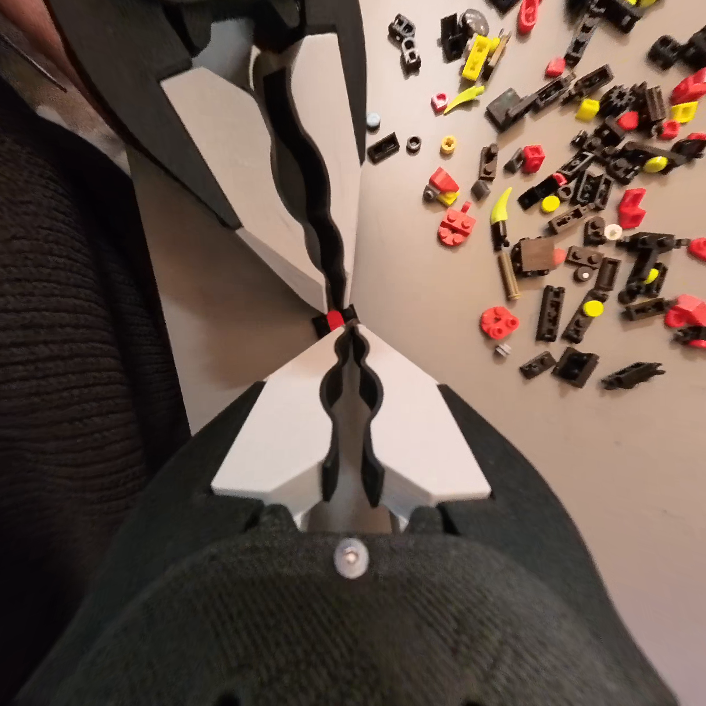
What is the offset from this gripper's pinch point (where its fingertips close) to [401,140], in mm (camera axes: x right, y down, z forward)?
(27, -103, 10)

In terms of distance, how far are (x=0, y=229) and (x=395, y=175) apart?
17.9cm

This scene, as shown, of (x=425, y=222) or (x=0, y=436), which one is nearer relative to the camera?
(x=0, y=436)

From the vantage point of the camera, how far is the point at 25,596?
0.383 feet

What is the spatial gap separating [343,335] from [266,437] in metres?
0.057

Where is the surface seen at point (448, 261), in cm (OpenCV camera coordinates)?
(5.2, -5.0, 16.2)

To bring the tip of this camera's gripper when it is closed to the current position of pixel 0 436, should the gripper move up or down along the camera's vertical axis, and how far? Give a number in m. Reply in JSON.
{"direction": "down", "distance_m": 0.046}

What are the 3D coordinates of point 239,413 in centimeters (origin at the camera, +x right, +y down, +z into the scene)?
(-3.2, 1.7, 8.3)

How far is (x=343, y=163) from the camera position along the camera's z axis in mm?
120

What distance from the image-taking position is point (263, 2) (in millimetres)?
87

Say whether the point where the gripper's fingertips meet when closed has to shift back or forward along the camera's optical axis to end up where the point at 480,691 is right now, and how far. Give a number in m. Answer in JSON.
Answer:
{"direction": "back", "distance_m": 0.115}

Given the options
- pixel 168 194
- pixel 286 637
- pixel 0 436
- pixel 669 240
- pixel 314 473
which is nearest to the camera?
pixel 286 637

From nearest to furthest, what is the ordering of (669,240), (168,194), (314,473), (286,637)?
(286,637), (314,473), (669,240), (168,194)

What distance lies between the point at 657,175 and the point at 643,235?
37 millimetres

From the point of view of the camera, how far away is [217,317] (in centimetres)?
17.1

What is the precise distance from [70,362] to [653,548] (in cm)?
29.1

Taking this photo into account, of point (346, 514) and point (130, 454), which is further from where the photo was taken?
point (346, 514)

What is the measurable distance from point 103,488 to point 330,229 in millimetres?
152

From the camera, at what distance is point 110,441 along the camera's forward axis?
13.1 centimetres

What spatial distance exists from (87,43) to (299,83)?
5.6cm

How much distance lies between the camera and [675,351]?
0.501ft

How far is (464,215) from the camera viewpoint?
0.154 metres

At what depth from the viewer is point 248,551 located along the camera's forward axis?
5.1 cm

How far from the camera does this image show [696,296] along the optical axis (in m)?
0.152

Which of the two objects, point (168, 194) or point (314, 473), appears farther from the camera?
point (168, 194)

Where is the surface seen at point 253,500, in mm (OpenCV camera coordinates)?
(-21, 31, 63)

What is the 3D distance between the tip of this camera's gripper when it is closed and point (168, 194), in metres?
0.134
